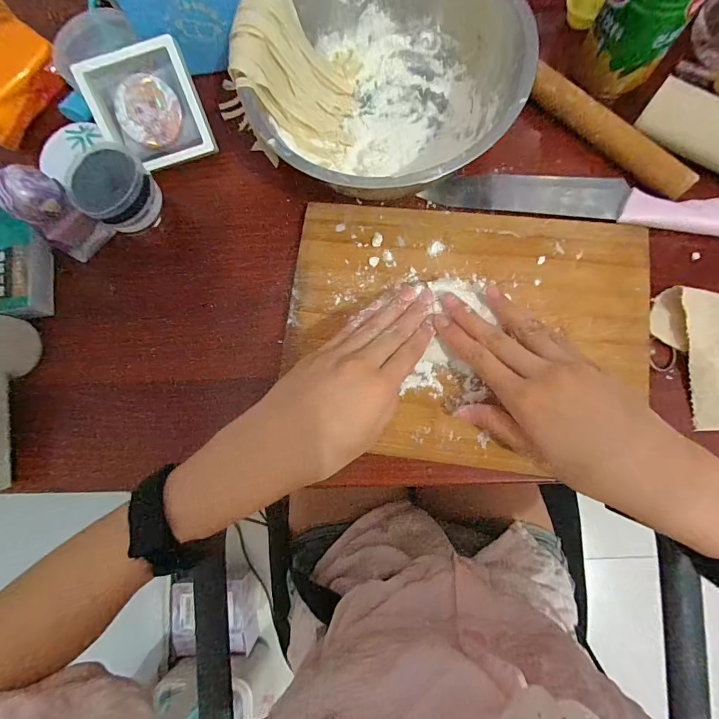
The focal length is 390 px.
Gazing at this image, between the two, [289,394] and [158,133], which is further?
[158,133]

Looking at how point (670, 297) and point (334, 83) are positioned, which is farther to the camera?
point (334, 83)

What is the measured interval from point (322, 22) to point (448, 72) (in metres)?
0.12

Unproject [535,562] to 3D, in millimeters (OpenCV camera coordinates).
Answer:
(201, 232, 451)

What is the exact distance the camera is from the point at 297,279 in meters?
0.33

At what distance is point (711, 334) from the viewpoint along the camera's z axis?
0.988ft

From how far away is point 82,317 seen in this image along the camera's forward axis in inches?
14.45

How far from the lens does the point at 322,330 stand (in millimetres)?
325

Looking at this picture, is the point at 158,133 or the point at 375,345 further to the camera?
the point at 158,133

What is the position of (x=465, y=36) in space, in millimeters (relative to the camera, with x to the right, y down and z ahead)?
(91, -279, 340)

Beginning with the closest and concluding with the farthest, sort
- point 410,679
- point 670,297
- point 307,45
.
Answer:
1. point 410,679
2. point 670,297
3. point 307,45

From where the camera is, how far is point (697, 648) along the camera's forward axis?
15.15 inches

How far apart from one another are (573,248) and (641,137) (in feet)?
0.35

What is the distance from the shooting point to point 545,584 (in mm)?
434

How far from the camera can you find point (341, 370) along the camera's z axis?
25.1 centimetres

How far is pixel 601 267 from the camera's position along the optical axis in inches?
12.45

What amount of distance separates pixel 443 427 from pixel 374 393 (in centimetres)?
8.5

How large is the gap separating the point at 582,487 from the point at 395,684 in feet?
0.53

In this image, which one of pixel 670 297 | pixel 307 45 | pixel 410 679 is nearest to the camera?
pixel 410 679

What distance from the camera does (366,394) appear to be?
24.6 centimetres

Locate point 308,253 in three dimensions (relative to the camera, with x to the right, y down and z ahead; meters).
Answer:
(-0.043, -0.091, 0.338)

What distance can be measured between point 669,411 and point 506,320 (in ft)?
0.49

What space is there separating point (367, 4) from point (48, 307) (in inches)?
15.38
